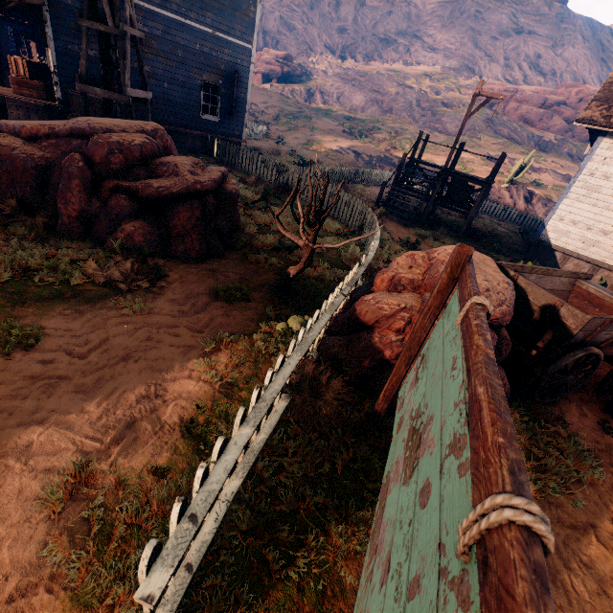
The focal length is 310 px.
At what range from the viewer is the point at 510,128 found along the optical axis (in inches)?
1508

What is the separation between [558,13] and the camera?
185 feet

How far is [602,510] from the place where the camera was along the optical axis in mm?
3494

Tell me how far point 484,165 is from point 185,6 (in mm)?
27088

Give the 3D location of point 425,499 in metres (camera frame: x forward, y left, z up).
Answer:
(1.23, -0.48, -0.78)

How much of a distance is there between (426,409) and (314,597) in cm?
174

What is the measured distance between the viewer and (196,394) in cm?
357

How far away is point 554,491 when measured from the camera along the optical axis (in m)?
3.48

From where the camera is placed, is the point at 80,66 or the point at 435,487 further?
the point at 80,66

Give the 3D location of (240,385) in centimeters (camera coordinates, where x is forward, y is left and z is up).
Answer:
(380, 81, -98)

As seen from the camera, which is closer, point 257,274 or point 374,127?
point 257,274

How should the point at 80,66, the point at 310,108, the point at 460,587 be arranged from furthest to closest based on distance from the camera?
1. the point at 310,108
2. the point at 80,66
3. the point at 460,587

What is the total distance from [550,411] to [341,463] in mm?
3629

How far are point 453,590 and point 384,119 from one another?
50.8 metres

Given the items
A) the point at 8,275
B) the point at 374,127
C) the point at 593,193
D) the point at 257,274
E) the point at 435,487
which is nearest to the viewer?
the point at 435,487

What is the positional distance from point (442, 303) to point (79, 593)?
10.8 ft

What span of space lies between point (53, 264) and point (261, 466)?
180 inches

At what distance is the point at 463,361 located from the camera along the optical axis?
1.48 metres

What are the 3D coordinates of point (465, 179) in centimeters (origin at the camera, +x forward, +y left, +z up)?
(1209, -629, 500)

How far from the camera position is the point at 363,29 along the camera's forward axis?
5819cm

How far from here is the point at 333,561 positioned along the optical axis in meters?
2.48

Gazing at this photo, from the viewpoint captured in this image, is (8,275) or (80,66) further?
(80,66)

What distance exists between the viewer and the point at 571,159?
36.2 meters
